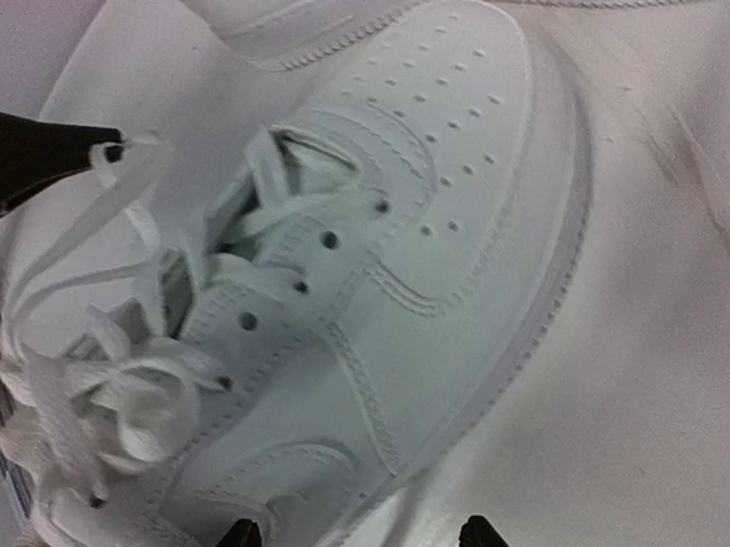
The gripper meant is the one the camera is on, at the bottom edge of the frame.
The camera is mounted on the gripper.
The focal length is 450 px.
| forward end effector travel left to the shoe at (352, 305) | 30 mm. |
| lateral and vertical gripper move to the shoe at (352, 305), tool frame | 4 mm to the left, then 44 mm up. |
